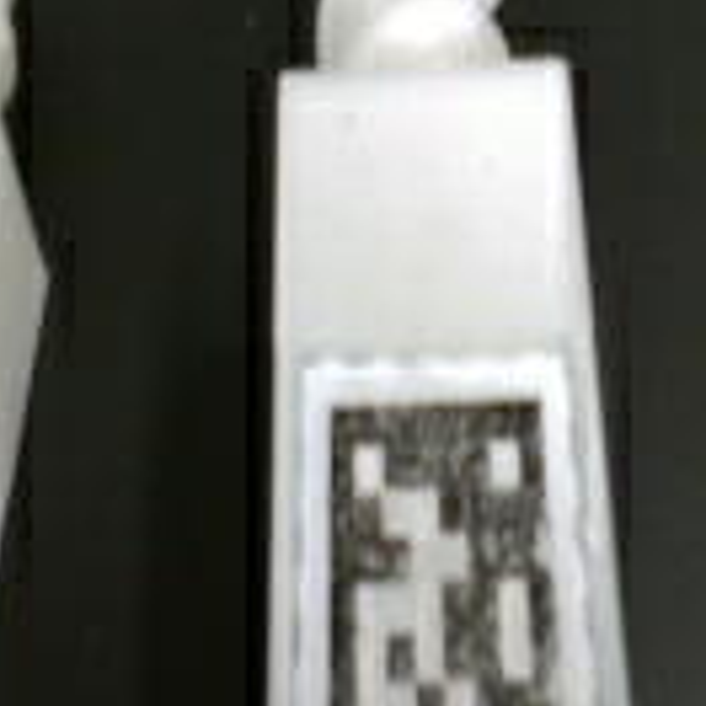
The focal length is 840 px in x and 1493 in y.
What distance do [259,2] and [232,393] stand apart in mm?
38

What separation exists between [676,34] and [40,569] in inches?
4.02

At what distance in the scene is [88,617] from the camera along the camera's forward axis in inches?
4.04

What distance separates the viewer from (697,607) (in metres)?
0.106

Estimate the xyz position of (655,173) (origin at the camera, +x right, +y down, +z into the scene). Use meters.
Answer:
(0.045, -0.015, 0.124)

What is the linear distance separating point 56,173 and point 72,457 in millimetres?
25

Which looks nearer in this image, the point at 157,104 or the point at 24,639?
the point at 24,639

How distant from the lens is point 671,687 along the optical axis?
0.103 m

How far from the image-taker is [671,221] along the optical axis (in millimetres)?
122

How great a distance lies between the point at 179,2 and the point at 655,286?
7.4 cm

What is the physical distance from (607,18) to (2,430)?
0.093 meters

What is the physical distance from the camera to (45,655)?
0.101 metres

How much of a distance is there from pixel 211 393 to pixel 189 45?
0.033 m

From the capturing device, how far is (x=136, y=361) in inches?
4.42

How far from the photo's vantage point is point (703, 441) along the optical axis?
11.2 centimetres

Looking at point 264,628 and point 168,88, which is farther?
point 168,88

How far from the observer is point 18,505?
0.350 ft

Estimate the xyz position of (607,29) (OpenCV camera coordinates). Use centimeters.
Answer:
(4.0, -2.8, 13.1)

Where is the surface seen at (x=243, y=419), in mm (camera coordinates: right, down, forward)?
(-14, 5, 111)

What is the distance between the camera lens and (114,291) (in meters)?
0.115
